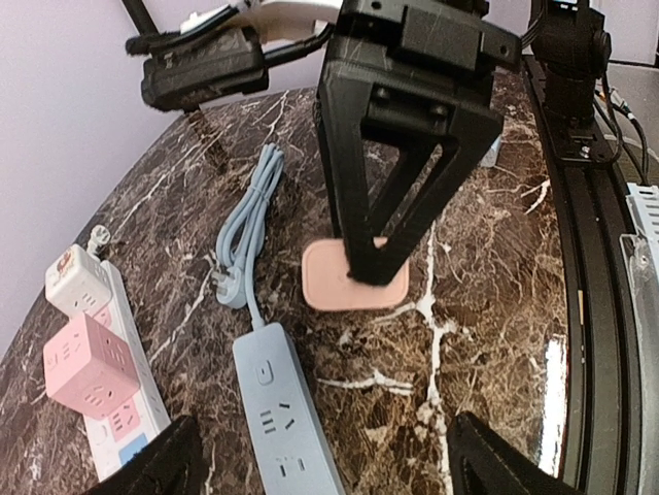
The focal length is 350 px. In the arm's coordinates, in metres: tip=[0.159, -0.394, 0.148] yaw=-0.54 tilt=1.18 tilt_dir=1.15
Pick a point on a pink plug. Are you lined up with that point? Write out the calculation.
Pink plug: pixel (90, 371)
Going straight down, the gripper lands at: (389, 475)
Offset right in the image ≈ -0.200 m
Offset up in the image ≈ 0.056 m
Image right, in the arm's axes = (cos(yaw), sin(yaw)) = (cos(-0.54), sin(-0.54)) = (0.858, -0.514)
Image up, in the arm's axes = (-sin(yaw), cos(yaw)) = (0.514, 0.858)
Move = offset right × image right + offset up × image up = -0.200 × (0.858, -0.514) + 0.056 × (0.514, 0.858) = (-0.143, 0.151) m
Target = tip + move = (0.159, -0.394) + (-0.143, 0.151) = (0.016, -0.243) m
Distance to move = √((-0.143)² + 0.151²) = 0.208 m
Lined up (within 0.02 m)? 0.208 ≥ 0.02, so no
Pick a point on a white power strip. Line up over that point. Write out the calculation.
White power strip: pixel (119, 435)
Going straight down, the gripper lands at: (389, 475)
Offset right in the image ≈ -0.207 m
Offset up in the image ≈ 0.020 m
Image right, in the arm's axes = (cos(yaw), sin(yaw)) = (cos(-0.54), sin(-0.54)) = (0.858, -0.514)
Image up, in the arm's axes = (-sin(yaw), cos(yaw)) = (0.514, 0.858)
Move = offset right × image right + offset up × image up = -0.207 × (0.858, -0.514) + 0.020 × (0.514, 0.858) = (-0.167, 0.124) m
Target = tip + move = (0.159, -0.394) + (-0.167, 0.124) = (-0.008, -0.270) m
Distance to move = √((-0.167)² + 0.124²) = 0.208 m
Lined up before moving (within 0.02 m)? 0.208 ≥ 0.02, so no
